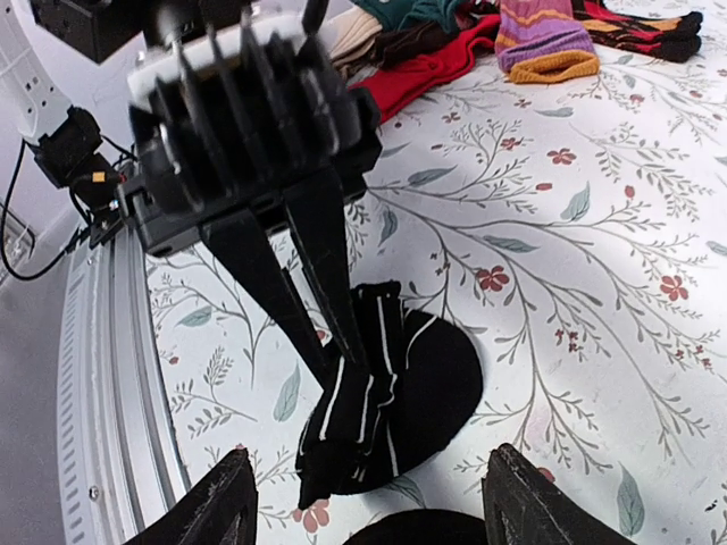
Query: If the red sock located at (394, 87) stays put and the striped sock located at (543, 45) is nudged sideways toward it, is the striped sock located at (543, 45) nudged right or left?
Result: left
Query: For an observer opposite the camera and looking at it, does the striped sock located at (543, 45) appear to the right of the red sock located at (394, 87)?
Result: no
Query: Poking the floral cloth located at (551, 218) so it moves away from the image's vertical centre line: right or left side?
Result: left
